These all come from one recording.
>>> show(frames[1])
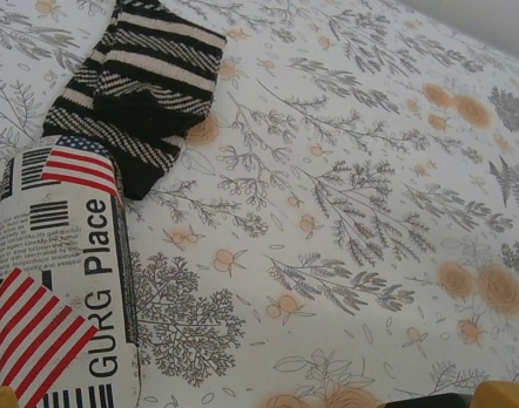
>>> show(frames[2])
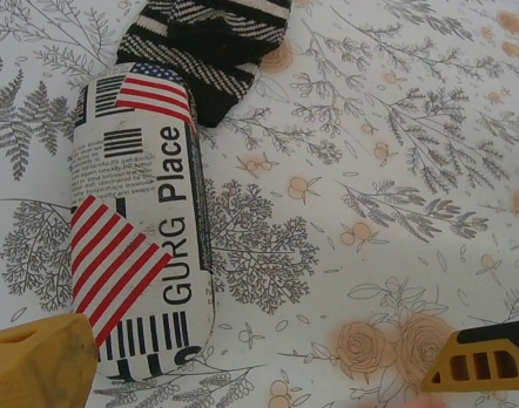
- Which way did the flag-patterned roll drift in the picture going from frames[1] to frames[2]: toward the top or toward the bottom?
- toward the top
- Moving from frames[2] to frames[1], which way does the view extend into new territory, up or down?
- up
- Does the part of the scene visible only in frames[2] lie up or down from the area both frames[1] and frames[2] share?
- down
